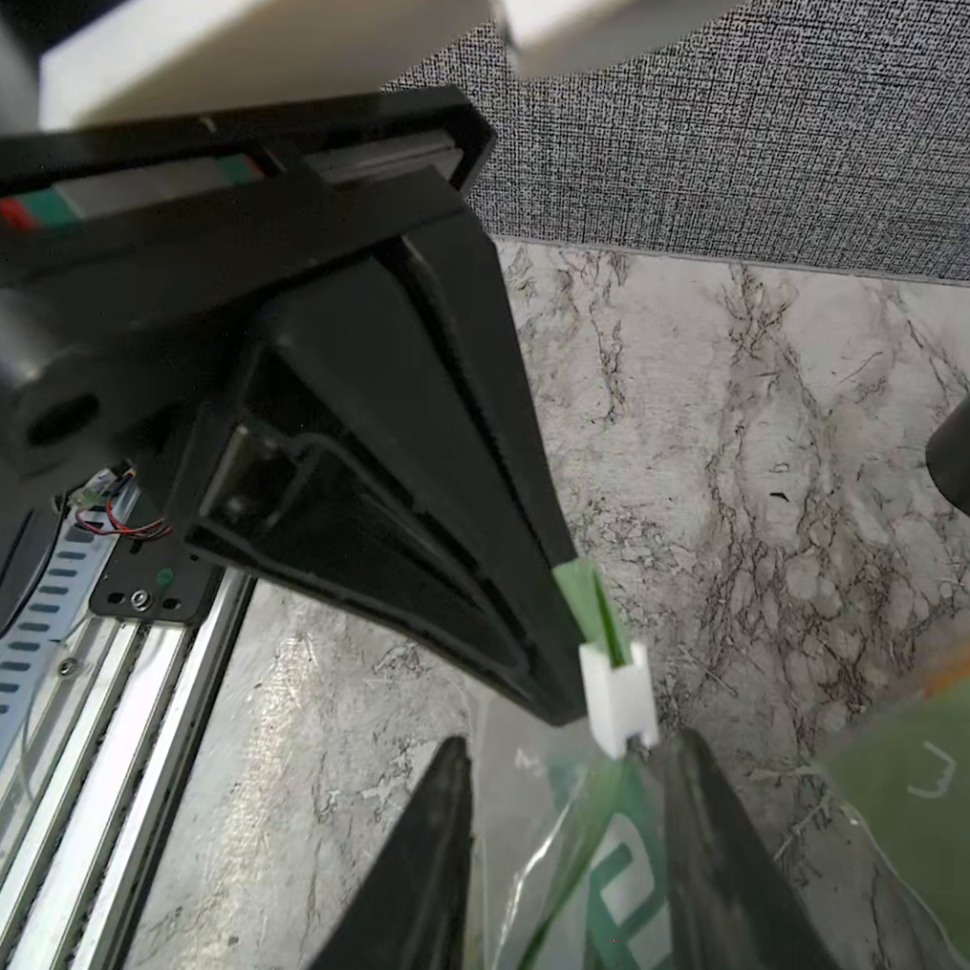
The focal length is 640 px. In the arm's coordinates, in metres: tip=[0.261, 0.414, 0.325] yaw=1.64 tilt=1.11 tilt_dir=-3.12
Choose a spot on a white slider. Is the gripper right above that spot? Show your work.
White slider: pixel (617, 686)
Going straight down, the gripper lands at: (523, 882)
Error right in the picture ≈ 0.006 m
Error up in the picture ≈ 0.011 m
Picture right, in the arm's axes = (cos(yaw), sin(yaw)) = (cos(1.64), sin(1.64)) = (-0.069, 0.998)
Picture up, in the arm's axes = (-sin(yaw), cos(yaw)) = (-0.998, -0.069)
Move = error right × picture right + error up × picture up = 0.006 × (-0.069, 0.998) + 0.011 × (-0.998, -0.069) = (-0.011, 0.005) m
New position = tip + move = (0.261, 0.414) + (-0.011, 0.005) = (0.250, 0.419) m
Length of the move = √((-0.011)² + 0.005²) = 0.012 m
Lined up (within 0.02 m)? 0.012 < 0.02, so yes
